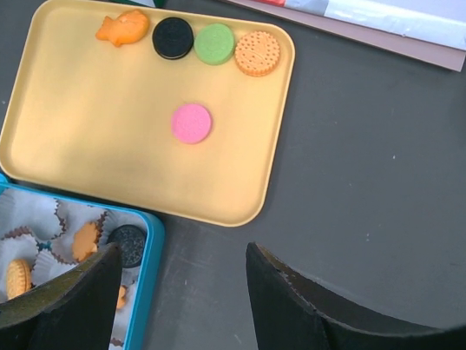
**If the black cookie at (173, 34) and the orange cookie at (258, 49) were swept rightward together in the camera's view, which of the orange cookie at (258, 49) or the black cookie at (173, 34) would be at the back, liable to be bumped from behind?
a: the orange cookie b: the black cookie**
b

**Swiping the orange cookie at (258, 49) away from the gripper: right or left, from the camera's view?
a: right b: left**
a

